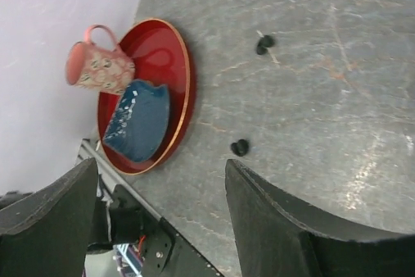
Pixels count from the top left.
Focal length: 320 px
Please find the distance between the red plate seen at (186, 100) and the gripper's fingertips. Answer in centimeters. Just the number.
36.3

